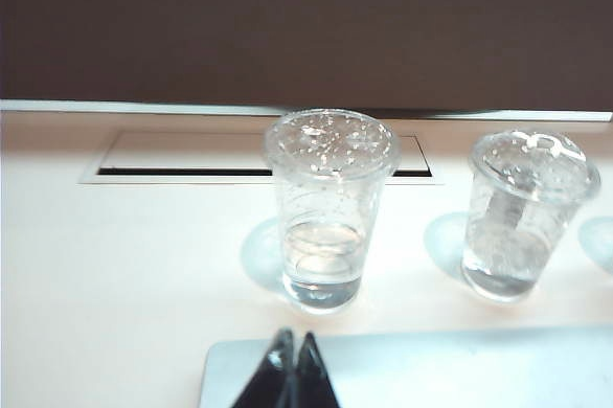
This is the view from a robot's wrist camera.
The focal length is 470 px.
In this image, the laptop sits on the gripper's right.
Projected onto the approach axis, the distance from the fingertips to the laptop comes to 152 mm.
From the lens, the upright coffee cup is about 321 mm away.
